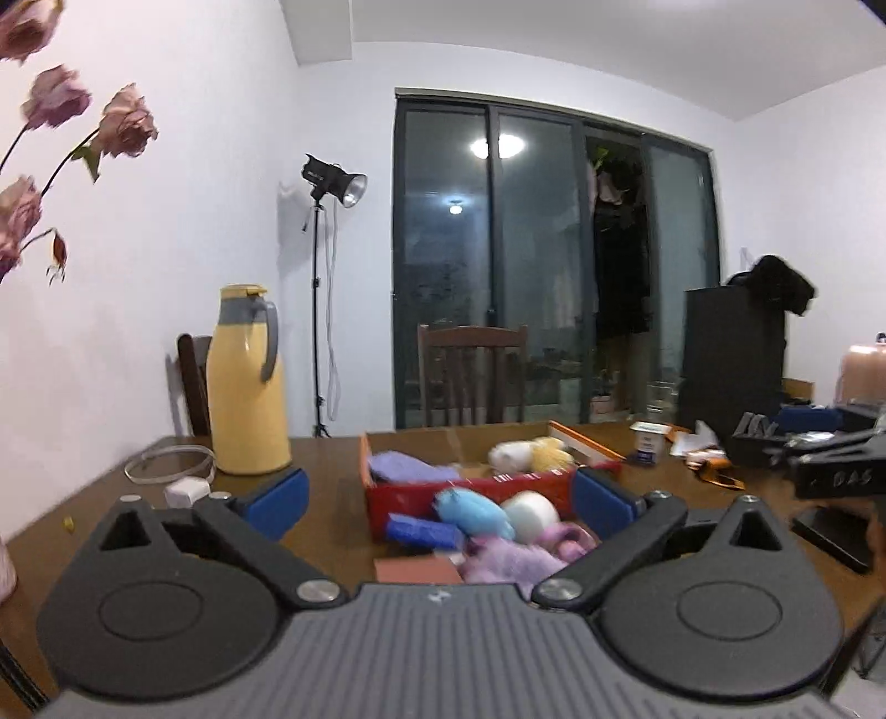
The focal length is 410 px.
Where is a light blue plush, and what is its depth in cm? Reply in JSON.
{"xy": [470, 509], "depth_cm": 39.1}
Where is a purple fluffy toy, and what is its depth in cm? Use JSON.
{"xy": [509, 556], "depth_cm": 27.9}
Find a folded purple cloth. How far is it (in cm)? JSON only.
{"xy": [406, 467], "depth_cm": 59.2}
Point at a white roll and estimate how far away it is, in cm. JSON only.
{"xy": [529, 515], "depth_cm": 40.4}
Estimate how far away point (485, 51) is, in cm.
200.8
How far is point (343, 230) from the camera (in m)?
2.050
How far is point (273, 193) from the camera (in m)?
1.802
